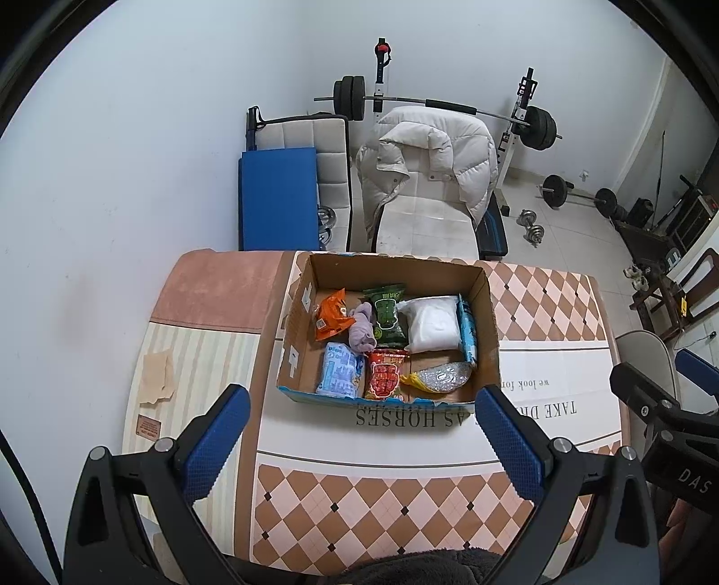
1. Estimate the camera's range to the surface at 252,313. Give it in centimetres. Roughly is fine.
57 cm or so.
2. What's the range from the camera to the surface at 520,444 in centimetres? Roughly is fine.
It's roughly 7 cm from the lens.
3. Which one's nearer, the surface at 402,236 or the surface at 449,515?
I'd say the surface at 449,515.
